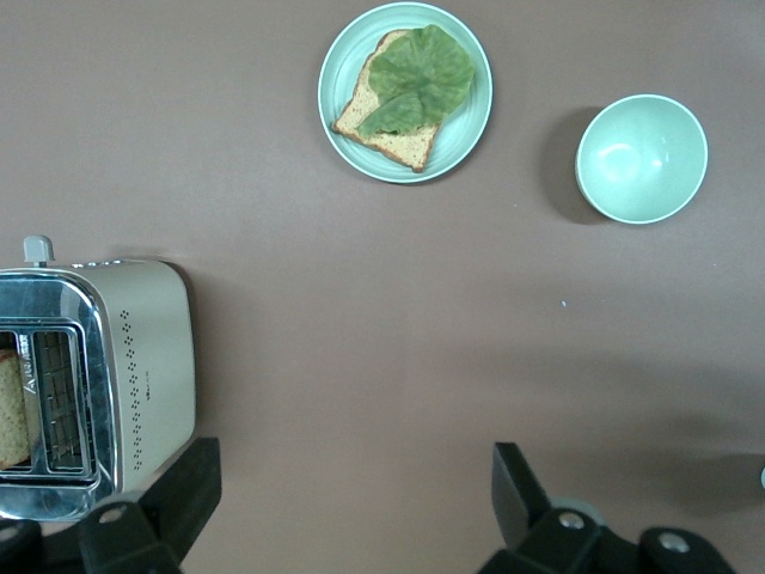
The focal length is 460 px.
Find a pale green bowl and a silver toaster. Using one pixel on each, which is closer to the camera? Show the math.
Pale green bowl: at (641, 156), depth ≈ 52.5 cm
Silver toaster: at (97, 331), depth ≈ 42.8 cm
Compare the depths: 42.8 < 52.5
Closer to the camera: silver toaster
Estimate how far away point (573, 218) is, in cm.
55.3
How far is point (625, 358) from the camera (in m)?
0.568
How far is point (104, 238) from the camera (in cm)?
59.4
